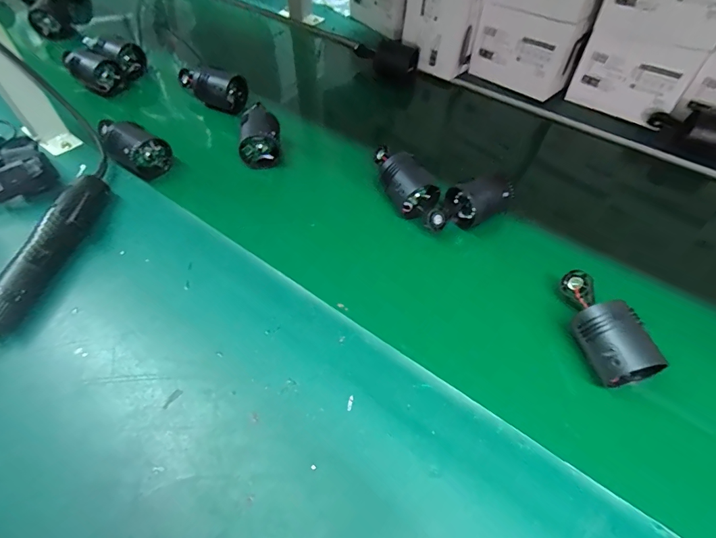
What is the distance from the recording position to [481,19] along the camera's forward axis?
0.653 meters

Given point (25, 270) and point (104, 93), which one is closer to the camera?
point (25, 270)

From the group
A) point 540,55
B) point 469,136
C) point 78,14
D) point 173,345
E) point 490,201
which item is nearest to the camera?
point 173,345

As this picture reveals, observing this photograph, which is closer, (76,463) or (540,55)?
(76,463)

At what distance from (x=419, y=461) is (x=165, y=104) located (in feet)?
2.723

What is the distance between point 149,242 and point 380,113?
2.081 ft

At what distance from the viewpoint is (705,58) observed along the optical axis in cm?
53.9

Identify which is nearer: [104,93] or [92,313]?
[92,313]

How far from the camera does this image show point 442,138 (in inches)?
31.39

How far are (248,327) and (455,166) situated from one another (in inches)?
23.32

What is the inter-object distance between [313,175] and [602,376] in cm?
85.4

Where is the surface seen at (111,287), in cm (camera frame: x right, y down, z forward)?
(-26.4, 2.0, 41.2)

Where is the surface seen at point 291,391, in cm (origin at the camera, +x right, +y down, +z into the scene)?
(-6.0, 11.0, 34.7)

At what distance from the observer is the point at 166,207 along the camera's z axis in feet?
1.559

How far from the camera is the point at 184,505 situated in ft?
0.957

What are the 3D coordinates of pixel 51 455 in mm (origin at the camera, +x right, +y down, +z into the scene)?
(-247, 150, 311)

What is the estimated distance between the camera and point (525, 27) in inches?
24.15

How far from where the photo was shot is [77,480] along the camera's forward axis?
0.985 feet

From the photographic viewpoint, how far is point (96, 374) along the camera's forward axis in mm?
352

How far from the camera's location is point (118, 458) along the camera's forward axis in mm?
309

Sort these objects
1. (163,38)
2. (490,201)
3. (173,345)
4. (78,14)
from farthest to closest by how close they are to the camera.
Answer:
(163,38)
(78,14)
(490,201)
(173,345)

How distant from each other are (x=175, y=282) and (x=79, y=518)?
0.705ft

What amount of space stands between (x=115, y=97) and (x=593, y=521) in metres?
0.891
